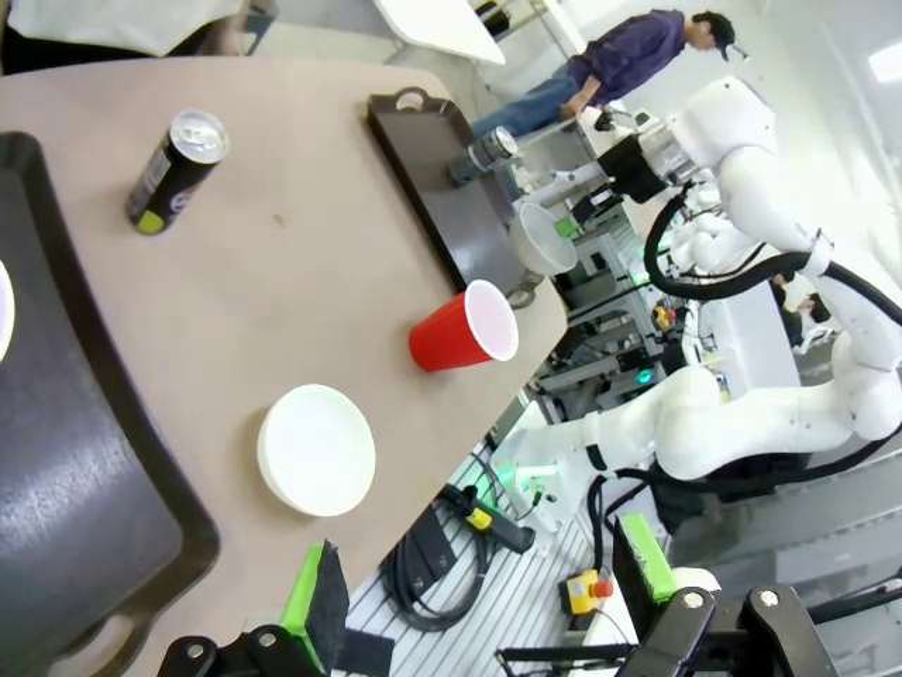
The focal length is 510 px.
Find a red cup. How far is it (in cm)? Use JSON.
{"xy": [471, 330], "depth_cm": 54.2}
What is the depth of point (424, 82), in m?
0.900
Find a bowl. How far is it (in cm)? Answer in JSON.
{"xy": [314, 443], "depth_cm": 41.8}
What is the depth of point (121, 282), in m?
0.361
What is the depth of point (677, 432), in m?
0.713
